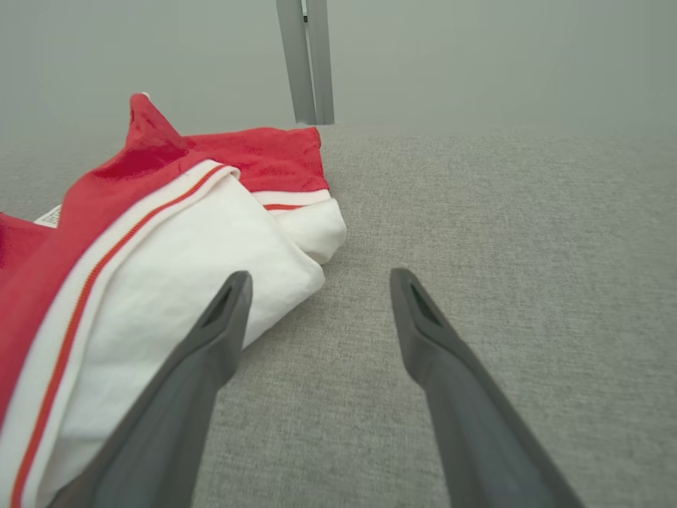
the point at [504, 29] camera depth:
19.1 inches.
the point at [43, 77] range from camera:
25.7 inches.
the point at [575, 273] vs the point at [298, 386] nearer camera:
The point at [298, 386].
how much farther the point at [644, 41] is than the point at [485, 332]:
12.4 inches.
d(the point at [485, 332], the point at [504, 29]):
19.8 inches.
